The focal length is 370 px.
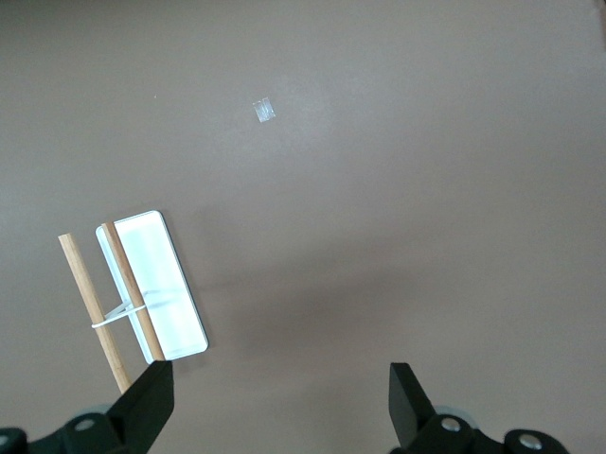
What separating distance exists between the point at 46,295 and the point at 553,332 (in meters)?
0.82

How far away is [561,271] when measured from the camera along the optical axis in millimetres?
573

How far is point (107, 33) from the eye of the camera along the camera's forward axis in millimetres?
525

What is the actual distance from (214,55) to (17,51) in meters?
0.29

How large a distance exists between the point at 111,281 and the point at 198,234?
0.532ft

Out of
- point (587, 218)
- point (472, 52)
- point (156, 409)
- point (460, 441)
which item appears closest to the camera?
point (460, 441)

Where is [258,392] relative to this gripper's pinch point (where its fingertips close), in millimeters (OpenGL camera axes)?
(-69, -206, -444)

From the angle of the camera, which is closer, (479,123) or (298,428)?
(479,123)

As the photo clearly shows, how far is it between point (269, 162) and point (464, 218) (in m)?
0.31

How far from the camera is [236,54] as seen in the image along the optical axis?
1.733 ft

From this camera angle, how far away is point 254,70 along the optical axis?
1.743 ft

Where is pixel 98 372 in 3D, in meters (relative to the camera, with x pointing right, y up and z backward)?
(-0.343, -0.234, -0.604)

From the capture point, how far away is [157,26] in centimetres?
52.3

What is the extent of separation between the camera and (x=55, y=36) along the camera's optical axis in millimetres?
526

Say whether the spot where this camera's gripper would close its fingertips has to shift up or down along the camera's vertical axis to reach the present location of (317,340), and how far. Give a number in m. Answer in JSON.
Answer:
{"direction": "down", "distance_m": 0.116}

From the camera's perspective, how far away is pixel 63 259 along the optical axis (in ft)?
1.89

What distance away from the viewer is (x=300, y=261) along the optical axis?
0.57m

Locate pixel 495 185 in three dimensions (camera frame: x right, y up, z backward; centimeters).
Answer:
(28.8, 6.9, -55.4)

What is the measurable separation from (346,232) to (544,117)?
0.34 m

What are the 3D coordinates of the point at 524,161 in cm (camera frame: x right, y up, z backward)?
(32.8, 10.5, -54.8)

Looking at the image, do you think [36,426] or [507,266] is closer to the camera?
[507,266]

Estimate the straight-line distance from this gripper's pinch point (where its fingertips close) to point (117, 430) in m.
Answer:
0.07

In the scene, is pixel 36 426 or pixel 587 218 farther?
pixel 36 426

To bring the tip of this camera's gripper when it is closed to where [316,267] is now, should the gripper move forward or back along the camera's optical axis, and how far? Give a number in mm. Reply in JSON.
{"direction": "forward", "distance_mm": 410}

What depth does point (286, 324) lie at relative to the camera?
0.59m

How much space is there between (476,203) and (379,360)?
293mm

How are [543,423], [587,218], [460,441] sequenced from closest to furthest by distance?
[460,441] < [587,218] < [543,423]
